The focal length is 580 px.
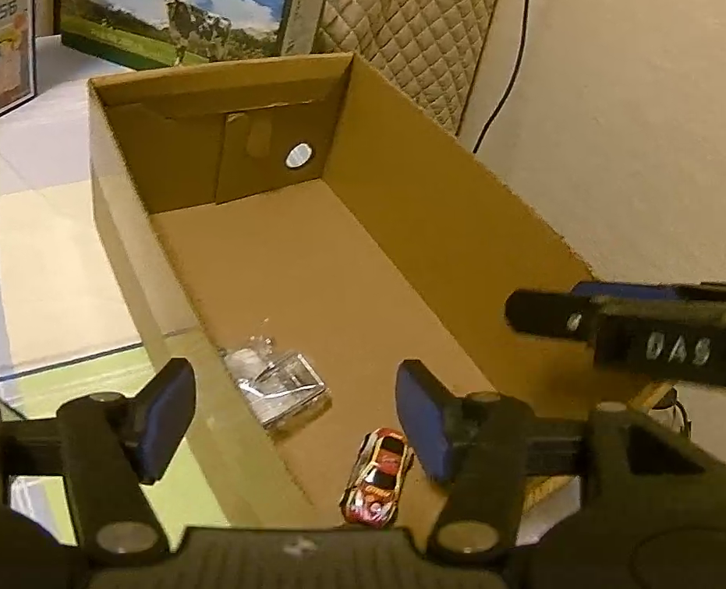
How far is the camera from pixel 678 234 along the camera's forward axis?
2.416 feet

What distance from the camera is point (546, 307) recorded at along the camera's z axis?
0.726 ft

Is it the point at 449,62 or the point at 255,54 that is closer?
the point at 255,54

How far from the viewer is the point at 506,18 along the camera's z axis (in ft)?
2.841

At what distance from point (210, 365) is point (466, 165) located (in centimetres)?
22.7

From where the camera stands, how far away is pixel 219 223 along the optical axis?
450 mm

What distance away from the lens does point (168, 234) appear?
42.7cm

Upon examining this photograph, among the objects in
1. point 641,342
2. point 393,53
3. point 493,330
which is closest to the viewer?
point 641,342

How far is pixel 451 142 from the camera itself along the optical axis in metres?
0.380

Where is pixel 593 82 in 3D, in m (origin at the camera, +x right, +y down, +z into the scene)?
(0.350, -0.302, 0.776)

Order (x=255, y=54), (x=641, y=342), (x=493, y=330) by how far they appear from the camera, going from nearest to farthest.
1. (x=641, y=342)
2. (x=493, y=330)
3. (x=255, y=54)

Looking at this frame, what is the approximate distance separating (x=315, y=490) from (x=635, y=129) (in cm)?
68.2

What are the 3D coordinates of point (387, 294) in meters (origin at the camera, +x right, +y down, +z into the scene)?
(0.019, 0.000, 0.451)

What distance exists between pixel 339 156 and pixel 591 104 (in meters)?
0.502

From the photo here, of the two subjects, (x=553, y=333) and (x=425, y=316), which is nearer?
(x=553, y=333)

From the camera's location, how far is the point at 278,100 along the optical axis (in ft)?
1.370

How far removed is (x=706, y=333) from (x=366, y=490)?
0.712 ft

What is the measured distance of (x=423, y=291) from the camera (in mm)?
455

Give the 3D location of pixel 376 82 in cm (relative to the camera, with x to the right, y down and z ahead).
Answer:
(1.2, -16.1, 42.3)

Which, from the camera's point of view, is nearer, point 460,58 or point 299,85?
point 299,85

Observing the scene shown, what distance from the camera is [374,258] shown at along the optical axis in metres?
0.473

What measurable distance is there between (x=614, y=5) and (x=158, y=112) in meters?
0.669

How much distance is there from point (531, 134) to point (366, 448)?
717mm
